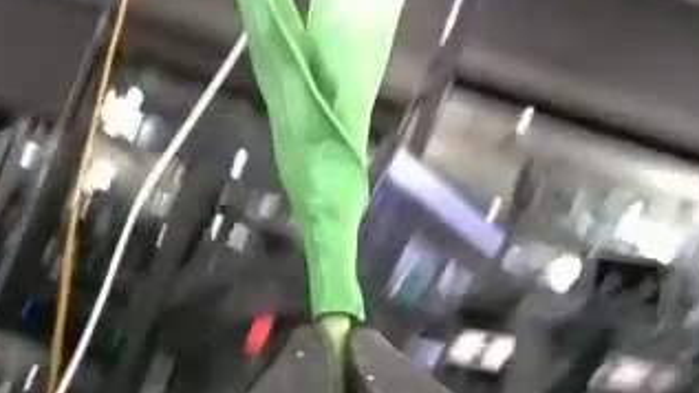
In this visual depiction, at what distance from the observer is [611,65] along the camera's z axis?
3.27 meters

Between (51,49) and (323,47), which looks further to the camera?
(51,49)

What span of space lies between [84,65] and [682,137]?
2.65m

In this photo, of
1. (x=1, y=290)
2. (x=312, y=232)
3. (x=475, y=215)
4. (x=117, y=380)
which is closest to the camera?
(x=312, y=232)

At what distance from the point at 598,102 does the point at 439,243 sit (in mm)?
2434

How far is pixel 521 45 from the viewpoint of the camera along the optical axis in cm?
328.7

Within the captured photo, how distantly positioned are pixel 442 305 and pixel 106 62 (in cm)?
253.8

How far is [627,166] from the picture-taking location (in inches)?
137.86

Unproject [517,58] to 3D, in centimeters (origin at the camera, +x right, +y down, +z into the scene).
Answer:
(72.6, -60.2, 327.6)

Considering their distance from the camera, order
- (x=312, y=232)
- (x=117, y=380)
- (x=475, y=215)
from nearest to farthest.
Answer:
(x=312, y=232)
(x=117, y=380)
(x=475, y=215)

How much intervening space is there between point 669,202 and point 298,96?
12.104 feet

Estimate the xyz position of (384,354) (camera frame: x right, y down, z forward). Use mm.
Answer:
(5, 21, 97)

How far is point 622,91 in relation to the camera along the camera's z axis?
3.25 metres

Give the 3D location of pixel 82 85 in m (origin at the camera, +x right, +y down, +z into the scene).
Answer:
(-1.222, -0.509, 3.186)

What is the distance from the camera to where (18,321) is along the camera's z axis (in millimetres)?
3091

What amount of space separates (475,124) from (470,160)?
16.7 cm

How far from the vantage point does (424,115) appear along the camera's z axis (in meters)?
3.33

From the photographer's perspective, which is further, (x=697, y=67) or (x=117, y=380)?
(x=697, y=67)

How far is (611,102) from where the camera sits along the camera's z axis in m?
3.23

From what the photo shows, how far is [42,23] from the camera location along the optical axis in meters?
3.18

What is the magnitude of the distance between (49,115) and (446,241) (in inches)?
102.74

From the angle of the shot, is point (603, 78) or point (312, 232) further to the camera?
point (603, 78)

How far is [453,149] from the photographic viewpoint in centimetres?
347.2
